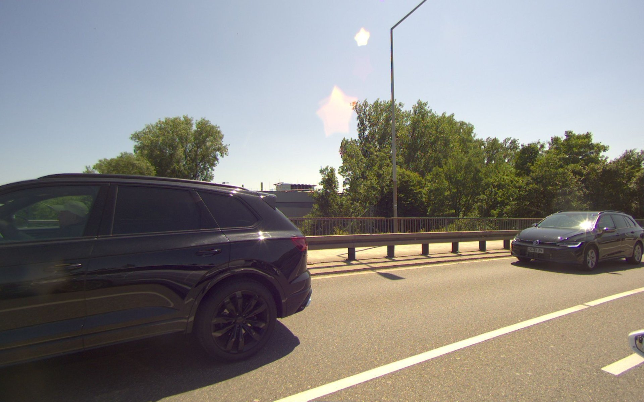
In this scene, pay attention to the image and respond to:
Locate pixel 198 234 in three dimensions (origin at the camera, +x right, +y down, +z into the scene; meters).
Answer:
(-1.15, 0.28, 3.01)

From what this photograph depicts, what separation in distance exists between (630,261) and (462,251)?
15.0 ft

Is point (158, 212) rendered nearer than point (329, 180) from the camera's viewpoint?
Yes

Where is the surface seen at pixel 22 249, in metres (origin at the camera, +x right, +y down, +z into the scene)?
(-2.02, 0.30, 2.21)

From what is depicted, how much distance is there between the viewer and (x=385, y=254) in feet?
29.8

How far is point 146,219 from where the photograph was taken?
2.82 metres

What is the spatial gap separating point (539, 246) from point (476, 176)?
3800 cm

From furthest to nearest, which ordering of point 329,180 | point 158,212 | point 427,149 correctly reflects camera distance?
1. point 427,149
2. point 329,180
3. point 158,212

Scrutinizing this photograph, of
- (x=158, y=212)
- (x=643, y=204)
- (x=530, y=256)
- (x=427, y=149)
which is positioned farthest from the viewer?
(x=427, y=149)

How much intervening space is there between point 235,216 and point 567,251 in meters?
8.60

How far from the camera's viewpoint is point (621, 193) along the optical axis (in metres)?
25.8

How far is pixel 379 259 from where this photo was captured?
8.45 meters

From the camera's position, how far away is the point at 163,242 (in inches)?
115

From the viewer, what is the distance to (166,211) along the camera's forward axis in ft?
9.58

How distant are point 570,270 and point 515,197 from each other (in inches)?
1122

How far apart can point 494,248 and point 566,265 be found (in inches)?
102

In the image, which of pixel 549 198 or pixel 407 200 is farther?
pixel 407 200

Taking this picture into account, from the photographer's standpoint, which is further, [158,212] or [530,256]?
[530,256]

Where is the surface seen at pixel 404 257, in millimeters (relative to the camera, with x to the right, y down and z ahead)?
(2136, 1392, 8870)

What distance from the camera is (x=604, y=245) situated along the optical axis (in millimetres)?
8597

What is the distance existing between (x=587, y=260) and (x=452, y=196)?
36.5 m

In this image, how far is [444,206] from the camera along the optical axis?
45.2 m

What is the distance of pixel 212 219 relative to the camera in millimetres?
4493
